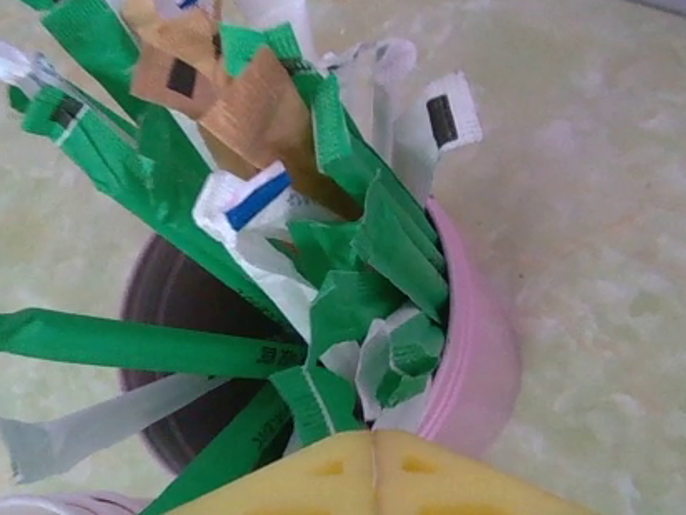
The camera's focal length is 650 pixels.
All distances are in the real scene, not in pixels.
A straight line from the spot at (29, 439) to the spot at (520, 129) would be 10.6 in long.
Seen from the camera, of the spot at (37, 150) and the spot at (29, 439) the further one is the spot at (37, 150).
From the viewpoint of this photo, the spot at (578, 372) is 11.7 in away.
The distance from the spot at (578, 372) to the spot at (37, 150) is 14.9 in.
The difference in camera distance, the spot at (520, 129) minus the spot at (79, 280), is -2.9 in.
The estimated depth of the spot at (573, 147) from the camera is 12.7 in.
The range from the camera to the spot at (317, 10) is 15.7 in.
